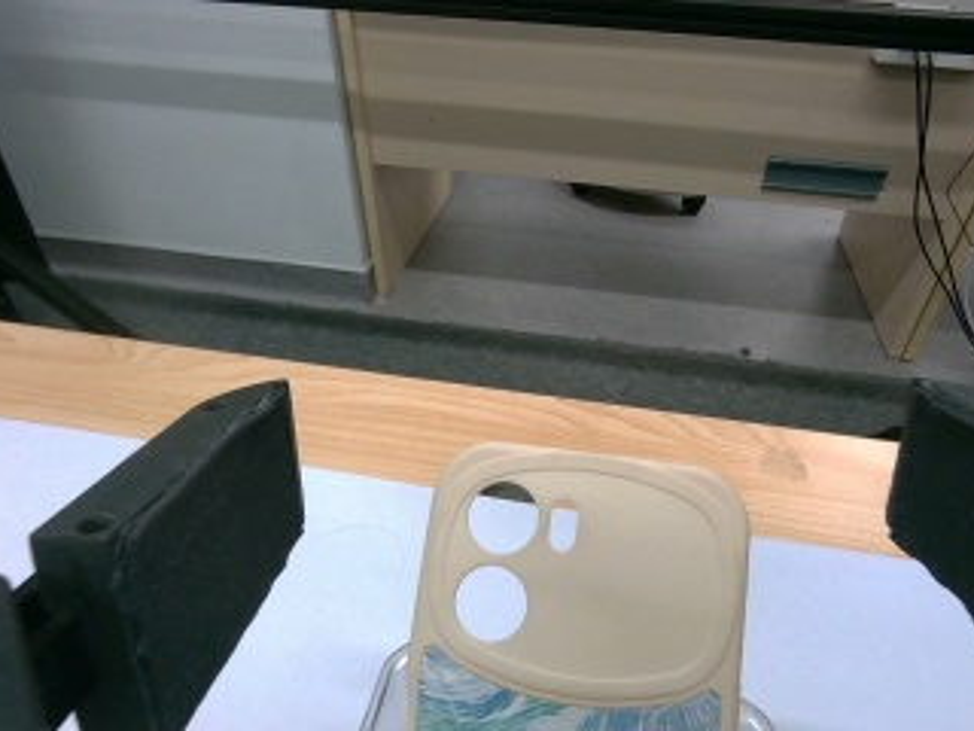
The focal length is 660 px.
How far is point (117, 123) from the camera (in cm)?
136.7
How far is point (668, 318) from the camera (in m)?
1.544
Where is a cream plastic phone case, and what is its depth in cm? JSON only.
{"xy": [616, 659], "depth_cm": 15.9}
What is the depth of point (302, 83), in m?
1.257
